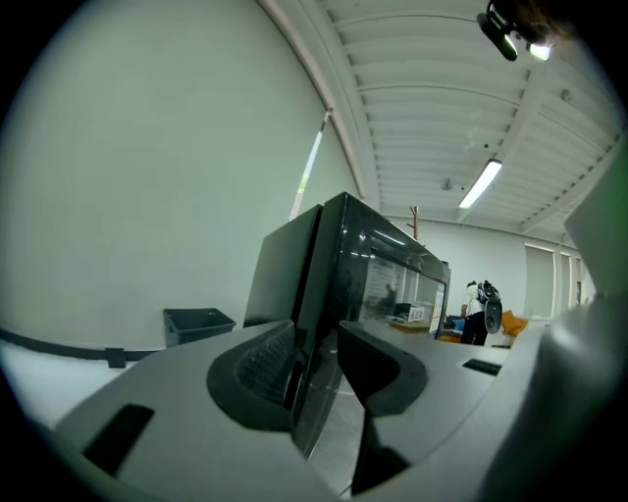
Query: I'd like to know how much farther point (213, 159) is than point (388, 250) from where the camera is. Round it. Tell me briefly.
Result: Relative to point (388, 250), point (213, 159) is further back by 37cm.
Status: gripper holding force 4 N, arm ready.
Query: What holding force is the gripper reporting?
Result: The gripper is reporting a holding force of 4 N.
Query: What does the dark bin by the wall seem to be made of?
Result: Probably plastic
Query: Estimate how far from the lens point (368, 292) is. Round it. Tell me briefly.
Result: Point (368, 292) has a depth from the camera of 13cm.
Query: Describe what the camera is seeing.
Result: Through a fisheye lens, a gripper with two dark fingers is right up against a glossy black appliance that looks like a microwave. A dark bin sits to the left by a plain pale wall. Behind is a bright room with a white ceiling, a long ceiling light and what looks like black and white equipment.
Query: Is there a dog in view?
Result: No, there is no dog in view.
